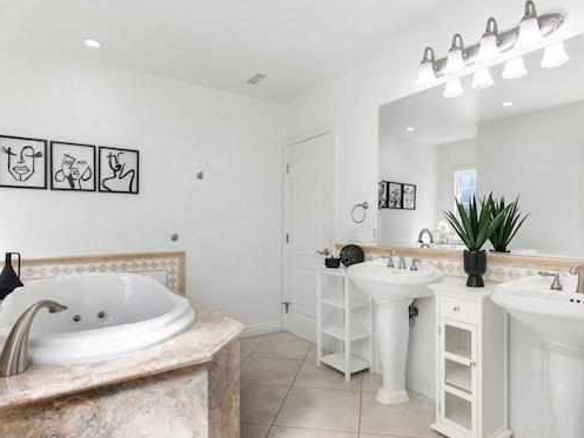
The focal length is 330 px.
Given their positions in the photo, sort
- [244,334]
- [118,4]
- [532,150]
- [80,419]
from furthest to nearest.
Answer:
[244,334] → [118,4] → [532,150] → [80,419]

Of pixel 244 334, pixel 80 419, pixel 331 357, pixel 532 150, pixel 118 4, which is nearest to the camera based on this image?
pixel 80 419

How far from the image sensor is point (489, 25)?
166 centimetres

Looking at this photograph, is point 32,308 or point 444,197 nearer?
point 32,308

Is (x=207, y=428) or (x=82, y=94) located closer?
(x=207, y=428)

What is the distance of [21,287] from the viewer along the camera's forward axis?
83.9 inches

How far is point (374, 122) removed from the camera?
2526 millimetres

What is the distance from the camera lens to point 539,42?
1.59 metres

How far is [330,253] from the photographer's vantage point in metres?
2.93

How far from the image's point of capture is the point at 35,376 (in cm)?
113

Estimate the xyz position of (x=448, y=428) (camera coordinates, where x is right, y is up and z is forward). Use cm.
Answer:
(83, -110, 167)

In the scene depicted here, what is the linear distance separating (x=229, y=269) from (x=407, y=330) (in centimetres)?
182

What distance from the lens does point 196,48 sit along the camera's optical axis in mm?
2501

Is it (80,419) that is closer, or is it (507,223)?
(80,419)

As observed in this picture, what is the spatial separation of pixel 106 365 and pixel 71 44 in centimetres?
235

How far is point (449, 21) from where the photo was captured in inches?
78.2

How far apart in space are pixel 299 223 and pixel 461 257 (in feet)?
5.70

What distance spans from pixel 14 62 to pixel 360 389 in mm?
3301

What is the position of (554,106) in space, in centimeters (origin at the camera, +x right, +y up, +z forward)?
(130, 56, 157)

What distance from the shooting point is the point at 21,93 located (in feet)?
8.24

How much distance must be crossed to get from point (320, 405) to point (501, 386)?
40.3 inches

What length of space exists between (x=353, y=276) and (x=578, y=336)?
3.89 ft

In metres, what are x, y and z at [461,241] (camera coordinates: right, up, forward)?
(1.03, -0.14, 1.95)
